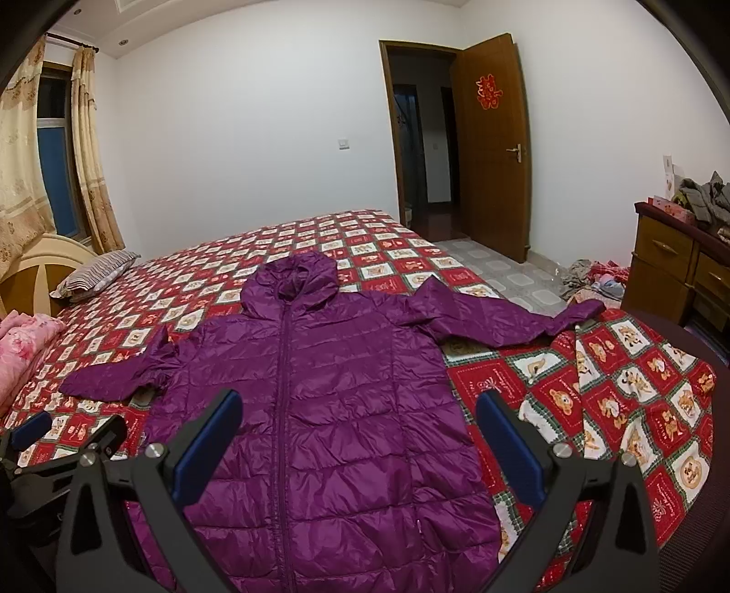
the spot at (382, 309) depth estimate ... 53 centimetres
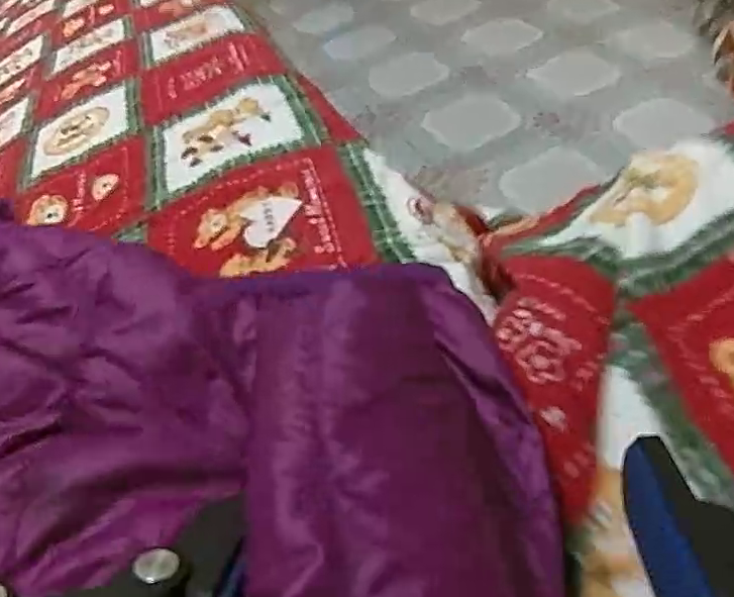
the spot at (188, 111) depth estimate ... 36 centimetres
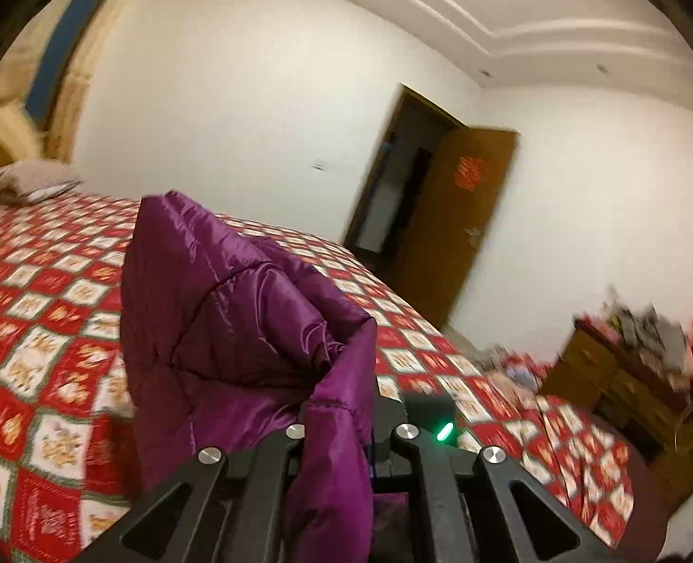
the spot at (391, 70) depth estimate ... 214 centimetres
